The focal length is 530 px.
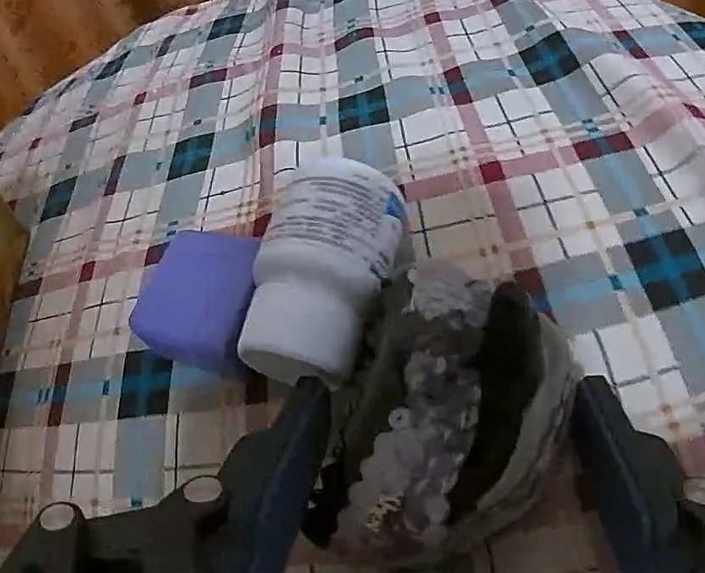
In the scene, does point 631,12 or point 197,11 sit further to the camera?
point 197,11

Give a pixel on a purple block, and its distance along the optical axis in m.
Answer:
(196, 300), 0.145 m

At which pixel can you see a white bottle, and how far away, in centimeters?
[327,277], 12.2 centimeters

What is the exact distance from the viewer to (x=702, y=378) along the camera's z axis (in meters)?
0.108

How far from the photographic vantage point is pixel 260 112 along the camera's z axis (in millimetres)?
217

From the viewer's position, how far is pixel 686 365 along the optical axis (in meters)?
0.112

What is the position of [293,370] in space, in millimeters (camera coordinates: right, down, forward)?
(-14, 20, 124)

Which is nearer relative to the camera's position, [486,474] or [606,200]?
[486,474]

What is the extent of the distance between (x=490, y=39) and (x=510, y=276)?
12.6cm

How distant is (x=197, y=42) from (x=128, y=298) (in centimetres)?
17.1

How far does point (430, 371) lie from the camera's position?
0.105m

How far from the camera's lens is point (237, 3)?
29.3 cm

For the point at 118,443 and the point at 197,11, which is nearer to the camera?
the point at 118,443

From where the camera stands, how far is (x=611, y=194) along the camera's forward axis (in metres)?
0.149

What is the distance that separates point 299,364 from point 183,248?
65mm

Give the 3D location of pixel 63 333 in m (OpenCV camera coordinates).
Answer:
(-0.114, 0.019, 0.182)

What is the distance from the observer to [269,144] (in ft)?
0.675

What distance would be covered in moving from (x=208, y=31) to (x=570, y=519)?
0.984 feet

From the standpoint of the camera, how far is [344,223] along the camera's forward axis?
0.128m
